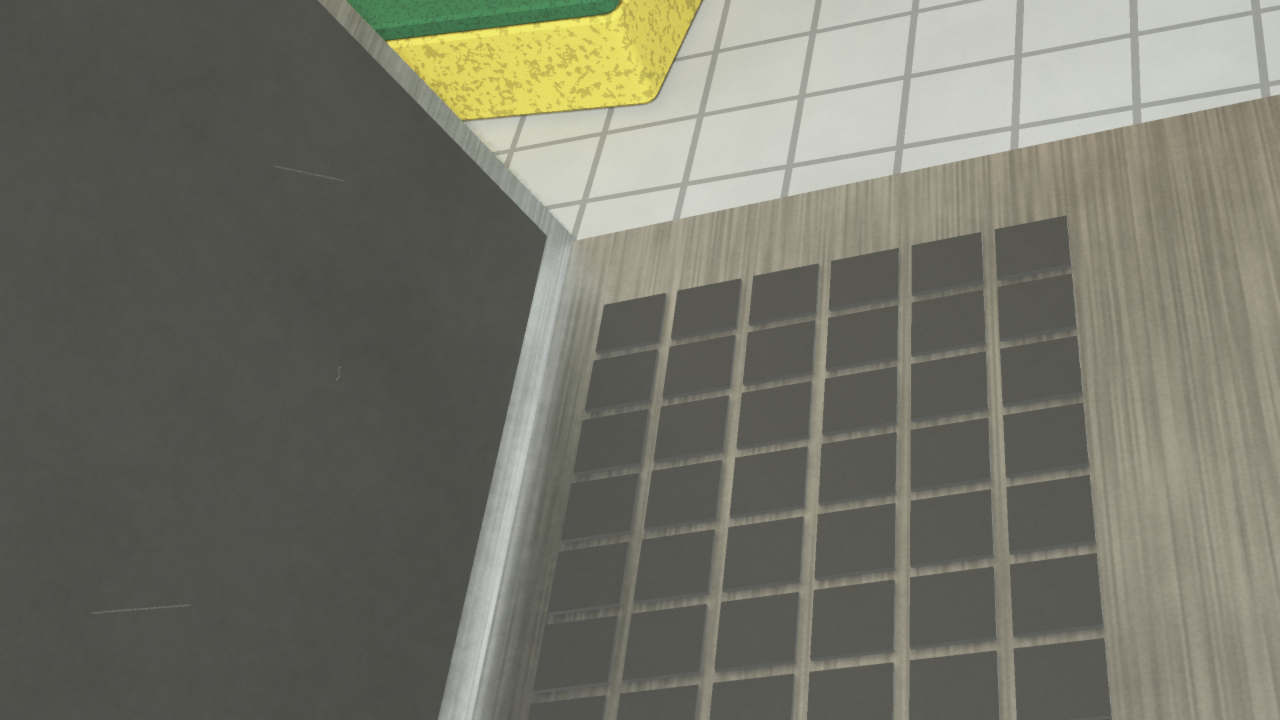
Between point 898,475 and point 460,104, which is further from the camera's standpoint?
point 460,104

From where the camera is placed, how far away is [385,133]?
1.294 feet

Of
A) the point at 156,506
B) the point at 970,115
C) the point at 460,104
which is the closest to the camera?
the point at 156,506

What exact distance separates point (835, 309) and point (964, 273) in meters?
0.030

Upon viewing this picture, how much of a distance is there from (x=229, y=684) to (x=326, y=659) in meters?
0.025

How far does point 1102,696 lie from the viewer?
0.977 ft

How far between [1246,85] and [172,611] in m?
0.276

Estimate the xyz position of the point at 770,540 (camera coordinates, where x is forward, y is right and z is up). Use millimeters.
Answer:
(349, 26, -36)

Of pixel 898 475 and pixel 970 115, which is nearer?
pixel 898 475

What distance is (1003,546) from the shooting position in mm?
329

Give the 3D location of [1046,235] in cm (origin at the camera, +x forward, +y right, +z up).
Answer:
(38.3, 9.0, 2.7)

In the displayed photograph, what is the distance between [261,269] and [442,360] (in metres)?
0.052

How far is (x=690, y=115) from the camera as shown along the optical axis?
1.598ft

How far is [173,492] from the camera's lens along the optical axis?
30.3 cm

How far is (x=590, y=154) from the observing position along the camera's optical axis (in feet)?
1.612

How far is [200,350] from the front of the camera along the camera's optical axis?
32.1 centimetres

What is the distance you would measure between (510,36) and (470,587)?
192mm

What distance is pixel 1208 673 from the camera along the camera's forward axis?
0.967 feet

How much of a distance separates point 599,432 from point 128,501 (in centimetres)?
12.3

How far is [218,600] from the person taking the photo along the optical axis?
0.991 feet

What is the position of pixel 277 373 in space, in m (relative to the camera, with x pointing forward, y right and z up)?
(0.336, -0.070, -0.003)

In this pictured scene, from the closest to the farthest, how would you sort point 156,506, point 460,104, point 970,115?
1. point 156,506
2. point 970,115
3. point 460,104
